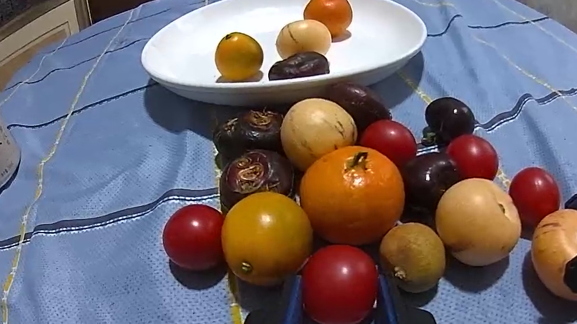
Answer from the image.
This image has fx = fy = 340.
In this photo, which way should my eyes move to go from the big orange @ 353,189 to the yellow tomato @ 265,231, right or left?
Options: left | right
left
Suppose the image is rotated so its left edge becomes the top edge. Would the big orange @ 353,189 be above or below the yellow tomato @ 265,231?
Options: above | below
below
